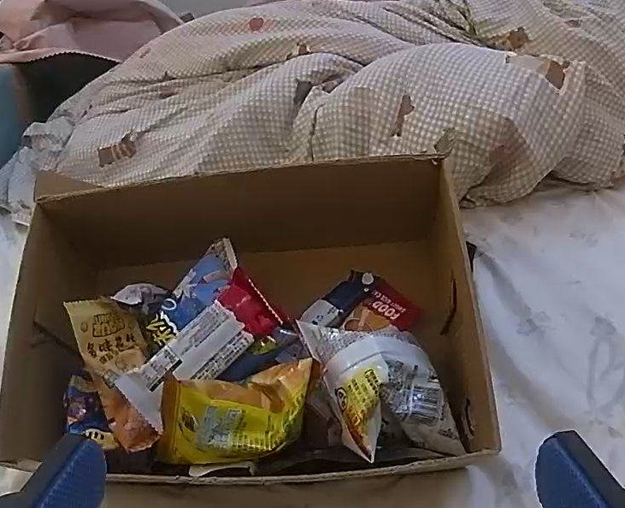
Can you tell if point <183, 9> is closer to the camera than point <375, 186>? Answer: No.
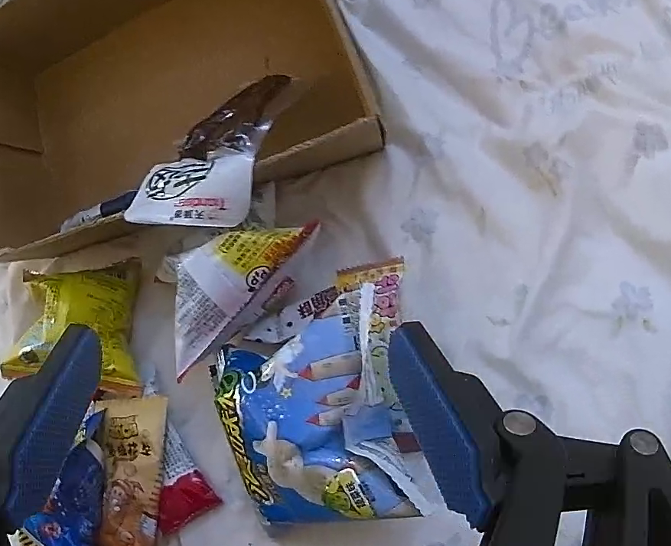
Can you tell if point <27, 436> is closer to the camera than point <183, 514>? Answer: Yes.
